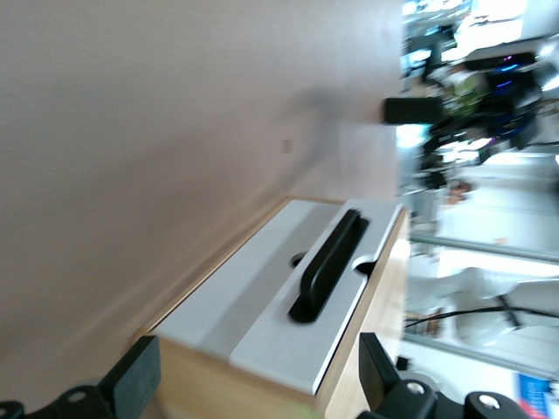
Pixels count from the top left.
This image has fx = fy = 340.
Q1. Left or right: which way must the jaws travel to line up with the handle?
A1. Right

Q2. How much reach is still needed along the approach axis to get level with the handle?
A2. 20.2 centimetres

